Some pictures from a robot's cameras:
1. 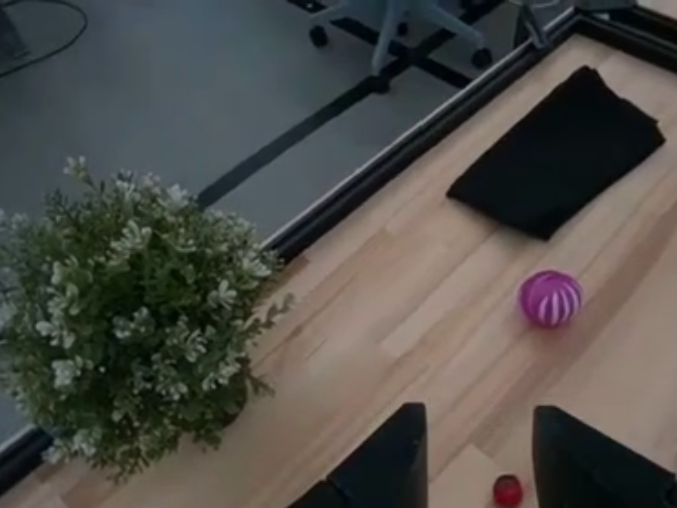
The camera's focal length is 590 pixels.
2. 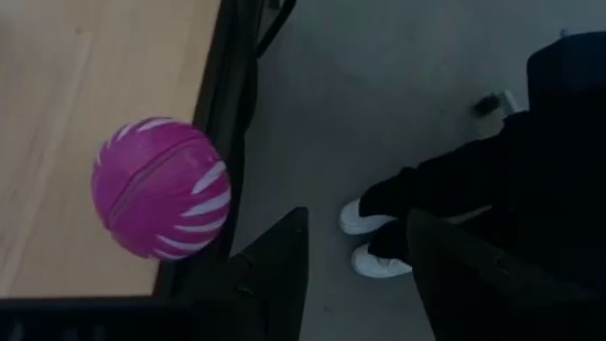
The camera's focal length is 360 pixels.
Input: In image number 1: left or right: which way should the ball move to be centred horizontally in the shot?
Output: left
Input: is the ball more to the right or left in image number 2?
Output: left
